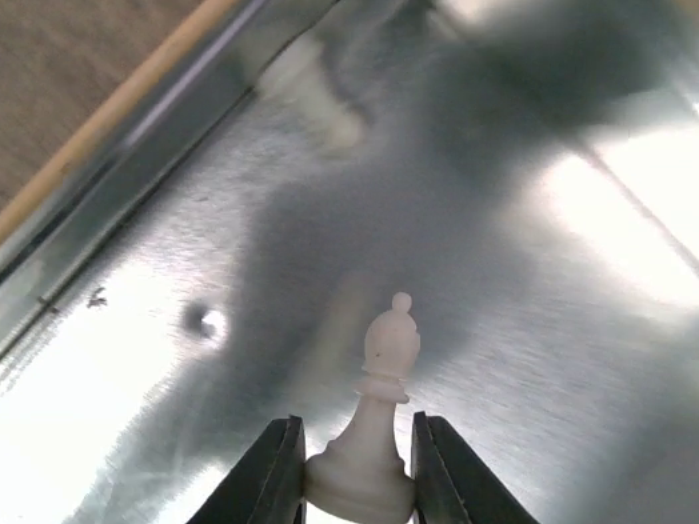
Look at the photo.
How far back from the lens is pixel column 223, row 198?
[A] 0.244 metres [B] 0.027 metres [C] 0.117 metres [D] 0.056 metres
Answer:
[C]
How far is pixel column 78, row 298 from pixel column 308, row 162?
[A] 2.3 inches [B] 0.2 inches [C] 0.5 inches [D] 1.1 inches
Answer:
[A]
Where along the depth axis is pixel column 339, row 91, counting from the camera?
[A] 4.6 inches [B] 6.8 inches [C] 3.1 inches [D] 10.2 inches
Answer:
[A]
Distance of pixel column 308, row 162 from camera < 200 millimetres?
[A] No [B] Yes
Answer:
[B]
